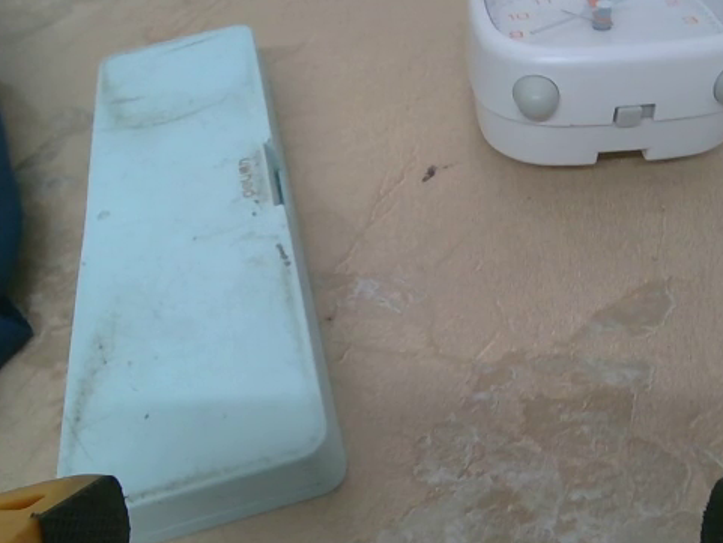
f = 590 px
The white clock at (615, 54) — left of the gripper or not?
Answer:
No
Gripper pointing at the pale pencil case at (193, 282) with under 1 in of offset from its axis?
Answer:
No
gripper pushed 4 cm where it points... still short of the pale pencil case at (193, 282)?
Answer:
Yes
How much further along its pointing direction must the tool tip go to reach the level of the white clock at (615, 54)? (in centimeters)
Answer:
About 11.7 cm, forward only.
